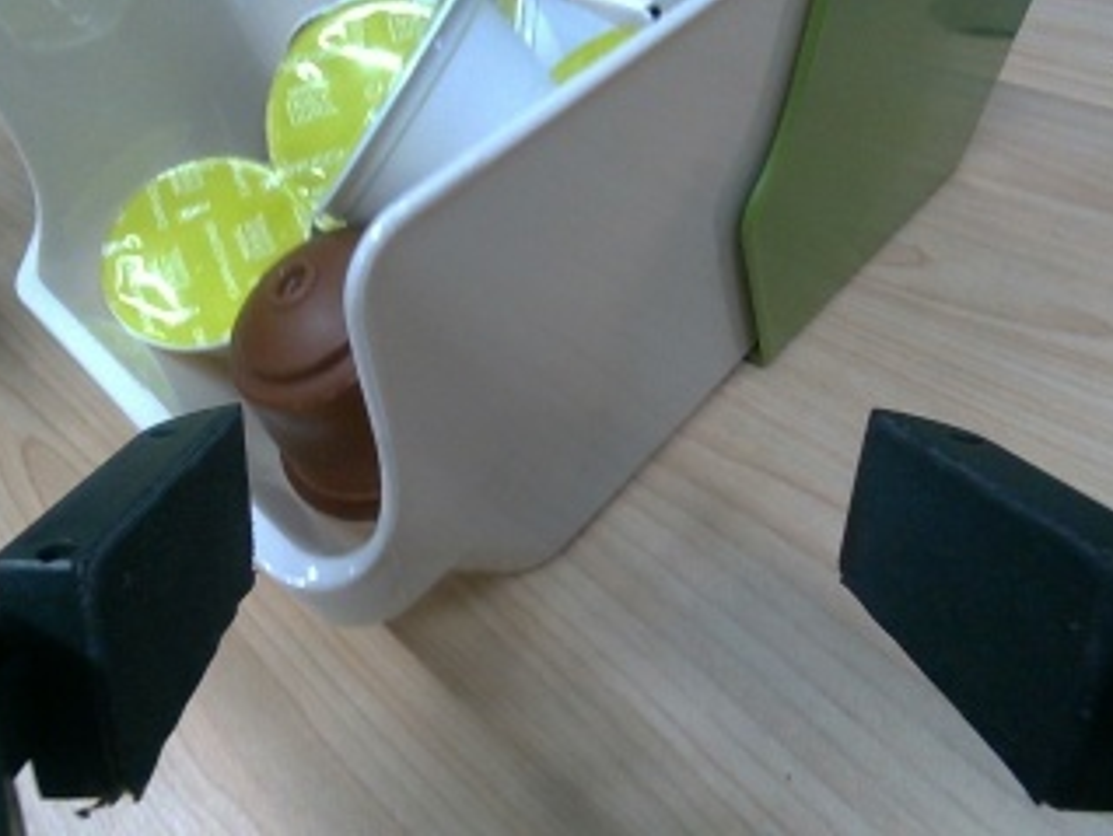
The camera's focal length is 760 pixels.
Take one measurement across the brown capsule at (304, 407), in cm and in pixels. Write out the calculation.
Real size ≈ 4.5 cm
Edge pixels: (291, 254), (313, 509)
Apparent size = √((313 − 291)² + (509 − 254)²) = 256 px
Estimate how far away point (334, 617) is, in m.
0.129
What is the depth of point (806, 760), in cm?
14.6
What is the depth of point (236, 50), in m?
0.194
